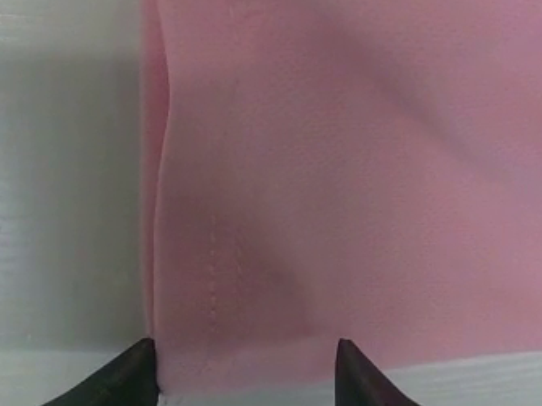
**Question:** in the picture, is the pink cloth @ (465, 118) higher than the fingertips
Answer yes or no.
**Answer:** Yes.

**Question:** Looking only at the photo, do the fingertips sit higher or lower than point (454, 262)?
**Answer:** In the photo, the fingertips appear lower than point (454, 262).

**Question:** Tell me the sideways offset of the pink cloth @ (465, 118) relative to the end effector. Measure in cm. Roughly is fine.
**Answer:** 5 cm to the right to line up with the pink cloth @ (465, 118).

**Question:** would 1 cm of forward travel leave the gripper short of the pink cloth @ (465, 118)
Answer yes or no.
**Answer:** yes

